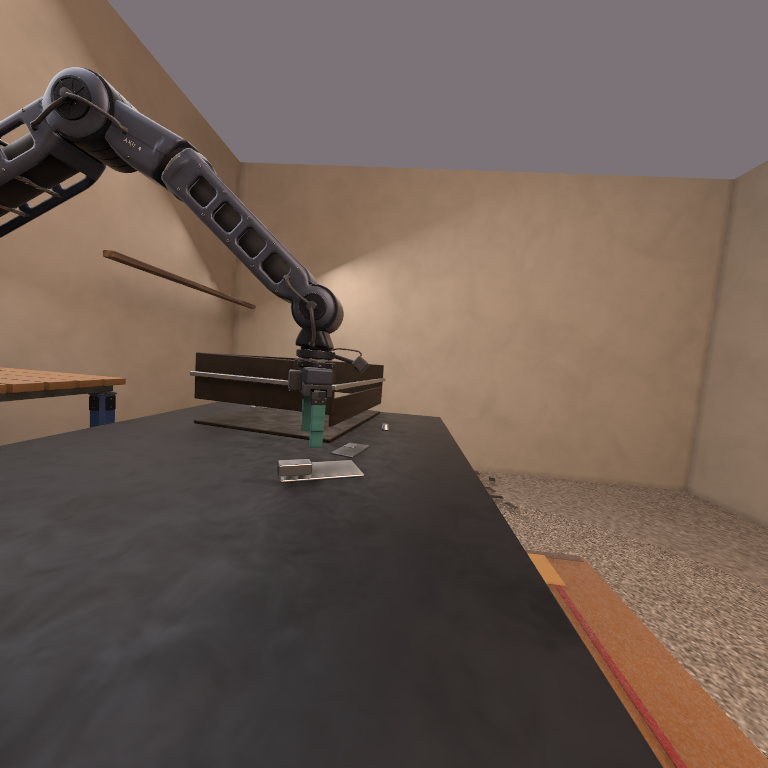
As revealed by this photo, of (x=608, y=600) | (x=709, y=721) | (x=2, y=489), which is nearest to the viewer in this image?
(x=2, y=489)

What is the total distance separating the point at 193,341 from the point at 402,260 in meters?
1.90

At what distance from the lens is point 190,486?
20.06 inches

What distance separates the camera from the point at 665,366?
270.1cm

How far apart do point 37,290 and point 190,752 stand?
2002 millimetres

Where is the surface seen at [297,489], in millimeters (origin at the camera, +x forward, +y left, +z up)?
(529, 150, -183)

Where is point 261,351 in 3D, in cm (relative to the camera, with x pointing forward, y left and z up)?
(295.6, 118.5, 31.4)

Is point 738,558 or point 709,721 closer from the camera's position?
point 709,721

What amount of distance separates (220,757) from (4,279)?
6.423ft

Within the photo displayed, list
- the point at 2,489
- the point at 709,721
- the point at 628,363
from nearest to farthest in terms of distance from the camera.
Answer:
the point at 2,489
the point at 709,721
the point at 628,363

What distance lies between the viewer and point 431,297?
2.81m

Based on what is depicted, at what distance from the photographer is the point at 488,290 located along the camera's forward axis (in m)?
2.77

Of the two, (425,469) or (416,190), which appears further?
(416,190)

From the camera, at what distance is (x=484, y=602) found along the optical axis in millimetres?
305

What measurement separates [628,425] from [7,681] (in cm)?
354.8

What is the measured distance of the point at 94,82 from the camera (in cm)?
48.7

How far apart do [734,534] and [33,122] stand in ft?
11.61

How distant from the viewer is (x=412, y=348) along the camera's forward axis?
112.22 inches

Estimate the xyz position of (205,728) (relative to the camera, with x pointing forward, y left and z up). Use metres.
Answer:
(0.187, 0.109, -0.211)

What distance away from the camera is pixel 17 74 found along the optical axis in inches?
49.60

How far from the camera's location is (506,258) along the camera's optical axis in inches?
107.76

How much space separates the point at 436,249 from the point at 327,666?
9.736 feet
